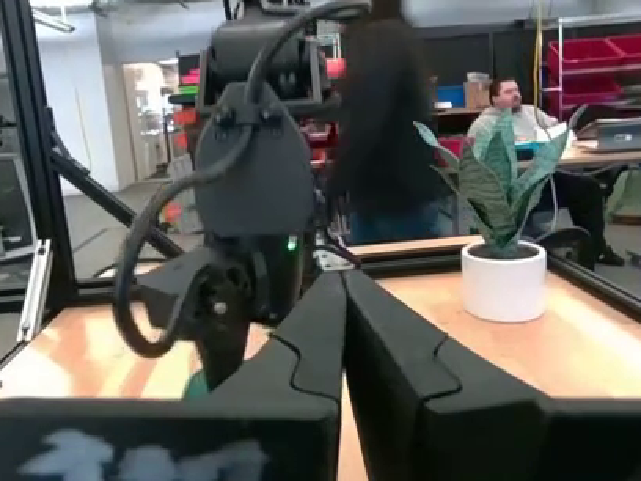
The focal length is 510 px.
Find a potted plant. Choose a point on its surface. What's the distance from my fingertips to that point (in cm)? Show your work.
Where the fingertips would meet: at (338, 291), depth ≈ 10.9 cm
Potted plant: at (501, 192), depth ≈ 56.8 cm
Forward = object depth - fingertip depth = 56.8 - 10.9 = 45.9 cm
Right of the fingertips ≈ 22.7 cm
Down from the fingertips ≈ -3.1 cm
Straight-line distance = sqrt(forward^2 + right^2 + down^2) = sqrt(45.9^2 + 22.7^2 + (-3.1)^2) = 51.3 cm
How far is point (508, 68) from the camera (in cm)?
400.0
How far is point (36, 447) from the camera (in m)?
0.036
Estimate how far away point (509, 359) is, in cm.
50.7
